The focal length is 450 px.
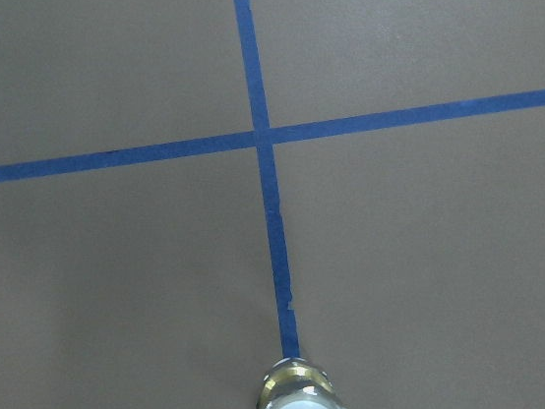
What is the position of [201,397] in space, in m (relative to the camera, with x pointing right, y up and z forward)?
(-0.042, -0.114, 0.267)

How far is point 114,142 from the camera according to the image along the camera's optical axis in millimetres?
282

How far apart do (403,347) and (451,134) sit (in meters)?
0.130

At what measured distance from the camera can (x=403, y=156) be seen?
27.5 centimetres

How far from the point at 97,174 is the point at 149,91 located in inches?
2.39

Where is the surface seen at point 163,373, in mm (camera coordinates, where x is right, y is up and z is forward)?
(-64, -100, 269)

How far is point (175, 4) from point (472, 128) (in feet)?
0.658

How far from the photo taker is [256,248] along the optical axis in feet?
0.897

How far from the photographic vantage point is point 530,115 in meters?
0.274

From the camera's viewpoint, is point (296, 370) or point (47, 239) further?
point (47, 239)

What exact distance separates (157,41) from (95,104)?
5.6cm

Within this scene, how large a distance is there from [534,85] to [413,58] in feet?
0.245

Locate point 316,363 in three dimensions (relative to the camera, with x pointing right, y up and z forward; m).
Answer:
(0.026, -0.093, 0.266)

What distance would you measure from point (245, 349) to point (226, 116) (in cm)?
14.1

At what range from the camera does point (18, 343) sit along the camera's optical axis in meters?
0.274

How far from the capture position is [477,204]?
27.0 centimetres

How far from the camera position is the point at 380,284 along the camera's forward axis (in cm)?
26.8

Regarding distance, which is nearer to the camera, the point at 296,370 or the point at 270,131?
the point at 296,370

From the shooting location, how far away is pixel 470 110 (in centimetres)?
27.6

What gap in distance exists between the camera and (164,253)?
0.903 ft
